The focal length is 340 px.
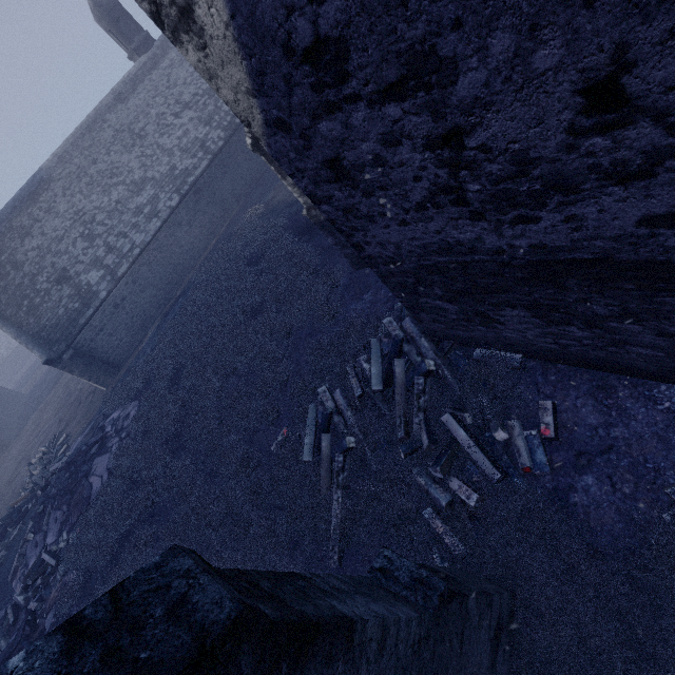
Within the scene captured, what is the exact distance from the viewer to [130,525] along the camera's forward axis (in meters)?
10.1

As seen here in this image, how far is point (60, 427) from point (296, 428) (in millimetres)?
22504

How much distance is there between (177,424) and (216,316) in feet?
14.9

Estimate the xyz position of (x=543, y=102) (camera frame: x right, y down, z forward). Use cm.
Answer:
(124, -141, 203)

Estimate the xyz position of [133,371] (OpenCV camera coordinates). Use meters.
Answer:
(-10.19, 1.71, 16.84)

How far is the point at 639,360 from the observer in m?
3.90

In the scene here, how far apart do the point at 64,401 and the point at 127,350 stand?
9936 millimetres

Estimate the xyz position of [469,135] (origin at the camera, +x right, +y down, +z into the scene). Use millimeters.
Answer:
(961, -1467, 2451)

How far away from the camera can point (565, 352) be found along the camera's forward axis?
4.55 metres

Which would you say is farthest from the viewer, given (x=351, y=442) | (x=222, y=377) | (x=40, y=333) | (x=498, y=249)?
(x=40, y=333)

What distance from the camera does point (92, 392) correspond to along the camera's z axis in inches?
834

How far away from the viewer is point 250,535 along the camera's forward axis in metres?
6.42

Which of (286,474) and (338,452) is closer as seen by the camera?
(338,452)

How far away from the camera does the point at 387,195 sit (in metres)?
3.50

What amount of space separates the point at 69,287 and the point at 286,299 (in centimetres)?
1612

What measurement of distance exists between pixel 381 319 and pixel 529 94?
5.65m

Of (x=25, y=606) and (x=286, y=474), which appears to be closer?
(x=286, y=474)

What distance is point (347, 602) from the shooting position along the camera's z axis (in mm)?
2029

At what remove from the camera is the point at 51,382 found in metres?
33.7

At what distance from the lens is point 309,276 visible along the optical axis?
10859 mm

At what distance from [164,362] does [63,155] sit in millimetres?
17337

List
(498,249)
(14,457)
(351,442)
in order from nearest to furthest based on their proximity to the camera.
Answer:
(498,249)
(351,442)
(14,457)

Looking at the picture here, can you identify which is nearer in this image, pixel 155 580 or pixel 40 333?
pixel 155 580
